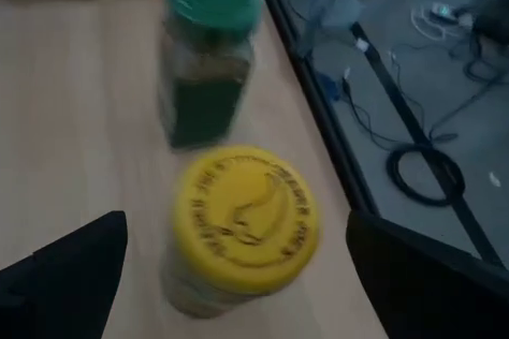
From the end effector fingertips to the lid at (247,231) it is 0.4 centimeters.
